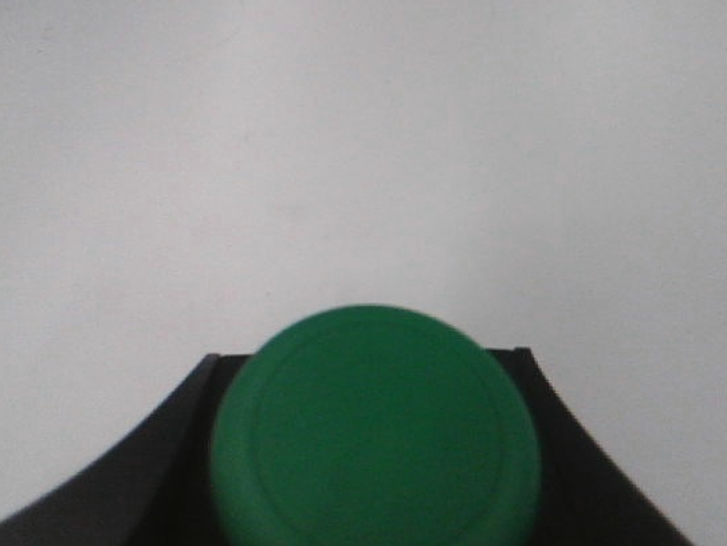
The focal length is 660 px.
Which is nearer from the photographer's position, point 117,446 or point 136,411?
point 117,446

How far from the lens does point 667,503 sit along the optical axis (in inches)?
5.65

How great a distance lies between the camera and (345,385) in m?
0.08

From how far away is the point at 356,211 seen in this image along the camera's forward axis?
0.19 metres

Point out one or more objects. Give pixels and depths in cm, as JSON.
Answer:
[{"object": "green mushroom-capped push-button switch", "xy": [374, 446], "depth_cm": 7.9}, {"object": "bare white tabletop", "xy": [384, 137], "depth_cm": 20.4}]

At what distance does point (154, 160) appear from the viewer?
0.20m

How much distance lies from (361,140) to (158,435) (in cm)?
13.2

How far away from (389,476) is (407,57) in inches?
7.08

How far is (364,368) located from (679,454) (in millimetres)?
98

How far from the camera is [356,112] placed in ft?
0.69

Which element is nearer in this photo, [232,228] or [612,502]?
[612,502]

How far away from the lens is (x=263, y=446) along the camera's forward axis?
7.9 centimetres

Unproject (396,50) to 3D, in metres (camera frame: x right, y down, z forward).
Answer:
(0.012, -0.078, 0.229)

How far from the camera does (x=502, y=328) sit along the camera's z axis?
0.17m

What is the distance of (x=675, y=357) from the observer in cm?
16.3

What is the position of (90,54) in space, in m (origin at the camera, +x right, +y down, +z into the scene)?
(-0.095, -0.076, 0.228)

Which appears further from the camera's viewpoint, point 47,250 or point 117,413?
point 47,250

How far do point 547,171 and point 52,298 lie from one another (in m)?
0.14
